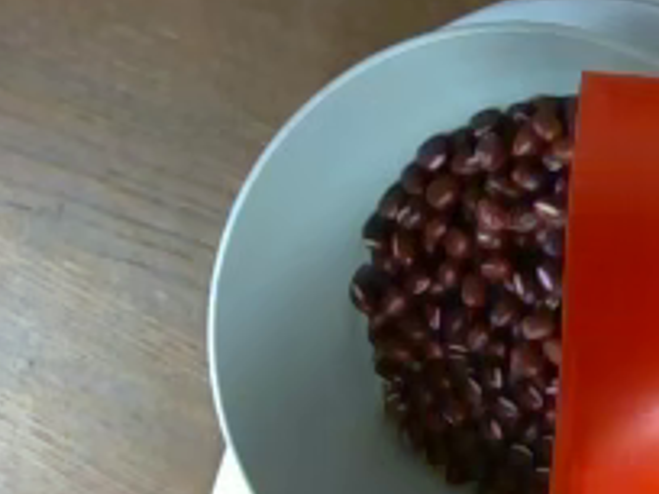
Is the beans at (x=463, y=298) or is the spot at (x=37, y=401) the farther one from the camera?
The spot at (x=37, y=401)

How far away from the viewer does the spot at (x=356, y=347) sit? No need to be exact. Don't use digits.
Twenty-four centimetres

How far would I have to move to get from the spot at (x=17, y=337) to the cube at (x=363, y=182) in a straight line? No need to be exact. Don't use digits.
Cube not found

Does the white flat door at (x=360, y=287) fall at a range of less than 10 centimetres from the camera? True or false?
Not in the image

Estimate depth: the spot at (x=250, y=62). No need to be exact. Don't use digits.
Twenty-nine centimetres

